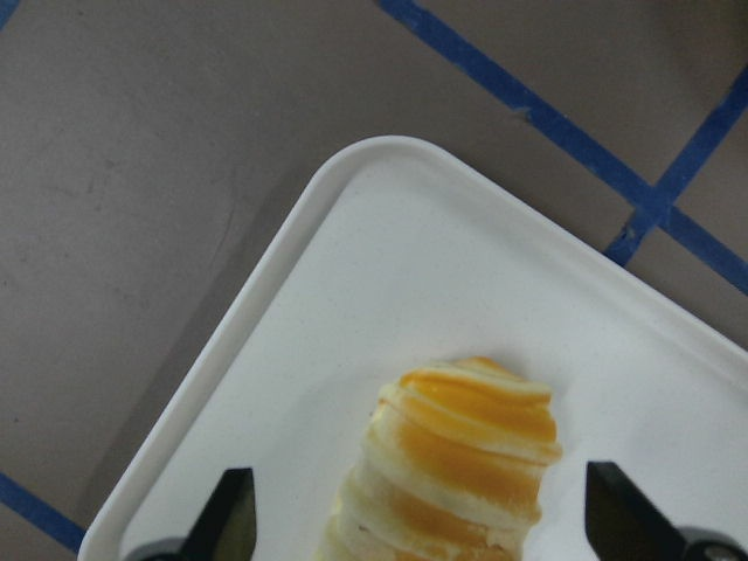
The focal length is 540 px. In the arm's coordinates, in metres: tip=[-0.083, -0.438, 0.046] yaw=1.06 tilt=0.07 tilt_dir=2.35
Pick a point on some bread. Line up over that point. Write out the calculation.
Bread: pixel (442, 484)
Going straight down, the gripper lands at: (414, 467)
Error right in the picture ≈ 0.008 m
Error up in the picture ≈ -0.005 m
Picture right, in the arm's axes = (cos(yaw), sin(yaw)) = (cos(1.06), sin(1.06)) = (0.489, 0.872)
Picture up, in the arm's axes = (-sin(yaw), cos(yaw)) = (-0.872, 0.489)
Move = error right × picture right + error up × picture up = 0.008 × (0.489, 0.872) + (-0.005) × (-0.872, 0.489) = (0.008, 0.005) m
Goal = tip + move = (-0.083, -0.438) + (0.008, 0.005) = (-0.075, -0.433) m
Distance to move = √(0.008² + 0.005²) = 0.009 m
Lined up already (within 0.02 m)? 0.009 < 0.02, so yes
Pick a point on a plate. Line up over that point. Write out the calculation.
Plate: pixel (403, 262)
Going straight down, the gripper lands at: (414, 467)
Error right in the picture ≈ -0.001 m
Error up in the picture ≈ 0.065 m
Picture right, in the arm's axes = (cos(yaw), sin(yaw)) = (cos(1.06), sin(1.06)) = (0.489, 0.872)
Picture up, in the arm's axes = (-sin(yaw), cos(yaw)) = (-0.872, 0.489)
Move = error right × picture right + error up × picture up = -0.001 × (0.489, 0.872) + 0.065 × (-0.872, 0.489) = (-0.057, 0.031) m
Goal = tip + move = (-0.083, -0.438) + (-0.057, 0.031) = (-0.140, -0.407) m
Distance to move = √((-0.057)² + 0.031²) = 0.065 m
Lined up already (within 0.02 m)? 0.065 ≥ 0.02, so no
